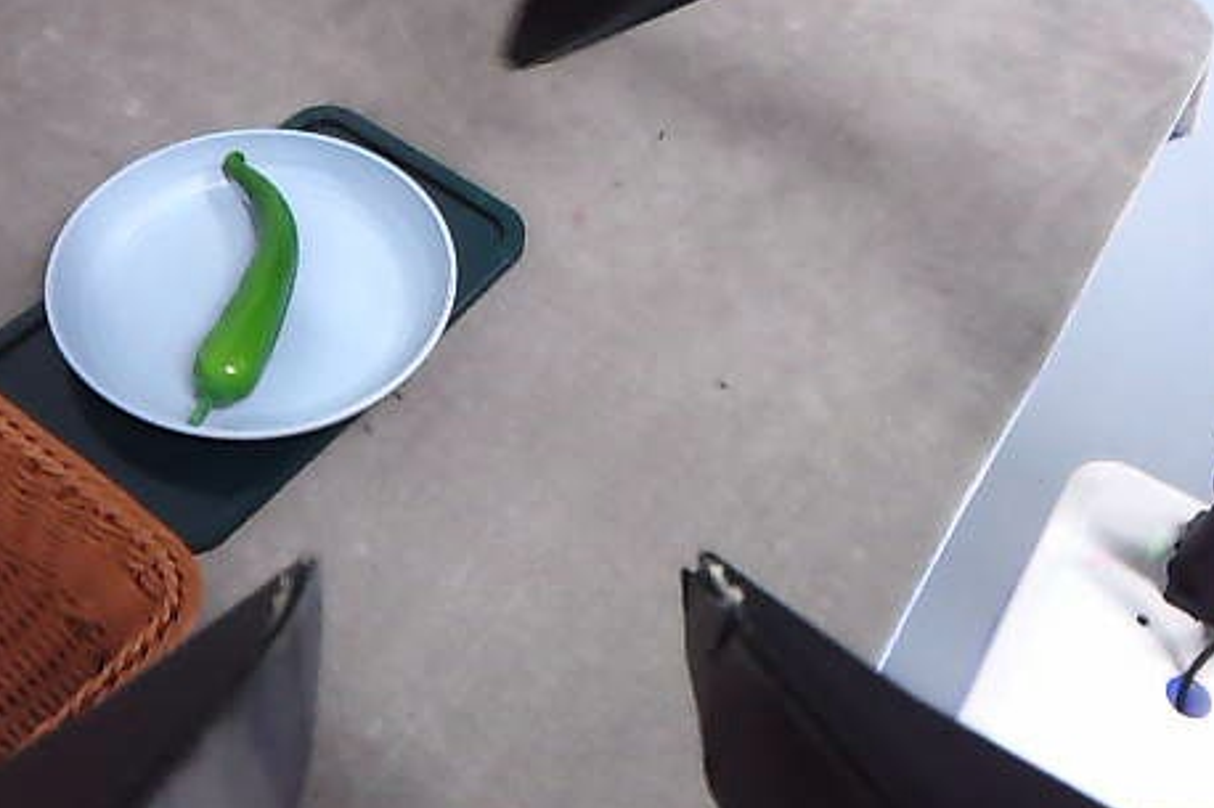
> Give your best guess for how wide the plate at pixel (149, 258) is.
about 20.0 cm
> So how far away from us is the plate at pixel (149, 258) in this picture?
about 62.8 cm
> At what distance from the camera does the tray at pixel (202, 486) appear?
about 55.0 cm
